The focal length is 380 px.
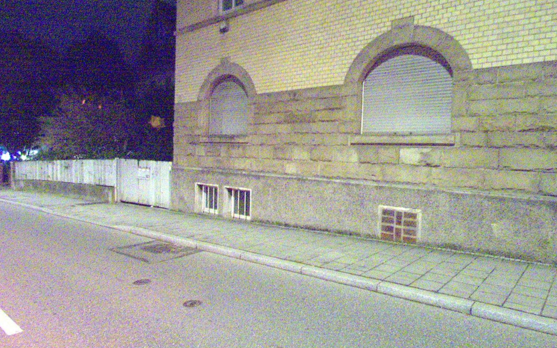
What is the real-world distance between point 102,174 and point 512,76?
1330 centimetres

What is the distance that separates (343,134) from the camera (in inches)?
281

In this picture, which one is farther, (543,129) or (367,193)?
(367,193)

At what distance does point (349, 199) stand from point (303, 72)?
2722 millimetres

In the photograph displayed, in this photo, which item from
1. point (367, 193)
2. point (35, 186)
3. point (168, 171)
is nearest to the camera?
point (367, 193)

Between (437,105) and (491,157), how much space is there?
48.0 inches

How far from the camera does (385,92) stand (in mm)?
6787

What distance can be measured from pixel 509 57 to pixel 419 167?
201 cm

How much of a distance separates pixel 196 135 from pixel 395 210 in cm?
590

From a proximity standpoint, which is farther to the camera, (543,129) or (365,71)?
(365,71)

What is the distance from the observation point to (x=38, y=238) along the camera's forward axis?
773 cm

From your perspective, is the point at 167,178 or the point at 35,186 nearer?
the point at 167,178

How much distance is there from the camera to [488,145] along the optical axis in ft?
18.0

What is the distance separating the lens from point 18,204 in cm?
1378

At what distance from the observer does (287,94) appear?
7.97 meters

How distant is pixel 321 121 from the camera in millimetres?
7468

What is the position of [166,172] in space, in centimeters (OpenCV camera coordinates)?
(-335, -5, 1138)

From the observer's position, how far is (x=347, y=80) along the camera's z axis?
23.2ft

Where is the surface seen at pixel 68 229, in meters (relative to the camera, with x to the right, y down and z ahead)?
(-4.86, 1.24, 8.89)

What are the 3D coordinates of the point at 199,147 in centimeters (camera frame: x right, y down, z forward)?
(-211, -69, 1013)

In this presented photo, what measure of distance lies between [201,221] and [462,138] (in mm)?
5972

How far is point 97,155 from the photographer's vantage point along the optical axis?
51.1 ft

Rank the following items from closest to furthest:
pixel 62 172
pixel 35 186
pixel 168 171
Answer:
1. pixel 168 171
2. pixel 62 172
3. pixel 35 186
